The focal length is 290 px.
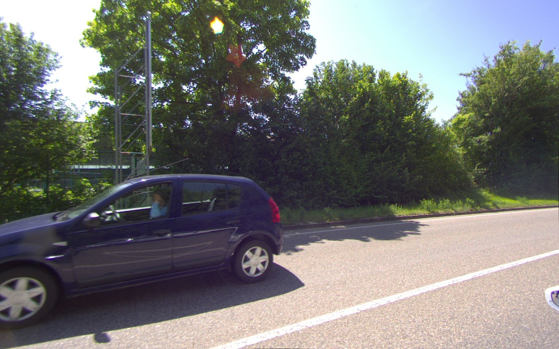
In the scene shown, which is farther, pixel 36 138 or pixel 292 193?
pixel 36 138

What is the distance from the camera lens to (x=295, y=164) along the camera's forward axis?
499 inches

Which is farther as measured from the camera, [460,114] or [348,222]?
[460,114]

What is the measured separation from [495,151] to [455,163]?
619 centimetres

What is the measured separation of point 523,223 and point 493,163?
52.1 feet

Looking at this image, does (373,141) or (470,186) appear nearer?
(373,141)

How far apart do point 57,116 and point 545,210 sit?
18.4 meters

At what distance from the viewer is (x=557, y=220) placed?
932 centimetres

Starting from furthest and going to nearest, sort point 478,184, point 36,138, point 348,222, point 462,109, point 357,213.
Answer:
point 462,109 → point 478,184 → point 36,138 → point 357,213 → point 348,222

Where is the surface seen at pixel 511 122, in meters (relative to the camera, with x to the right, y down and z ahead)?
(16.68, -3.76, 20.84)

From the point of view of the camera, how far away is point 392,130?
15.3 metres

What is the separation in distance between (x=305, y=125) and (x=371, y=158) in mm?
3811

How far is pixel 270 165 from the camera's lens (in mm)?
12181

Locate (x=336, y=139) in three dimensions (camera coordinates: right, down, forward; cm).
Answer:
(264, -171, 1384)

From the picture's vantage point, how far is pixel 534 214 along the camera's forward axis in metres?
10.5

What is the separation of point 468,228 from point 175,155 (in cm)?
921

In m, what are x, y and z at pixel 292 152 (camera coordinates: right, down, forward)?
(0.48, -1.05, 13.06)

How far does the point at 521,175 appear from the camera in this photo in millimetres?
20901

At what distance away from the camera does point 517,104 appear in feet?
70.5

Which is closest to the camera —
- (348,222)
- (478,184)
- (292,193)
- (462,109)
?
(292,193)

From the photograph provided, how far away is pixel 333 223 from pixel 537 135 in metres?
22.9

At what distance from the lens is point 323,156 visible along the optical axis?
13141 millimetres

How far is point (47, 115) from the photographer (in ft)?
32.7
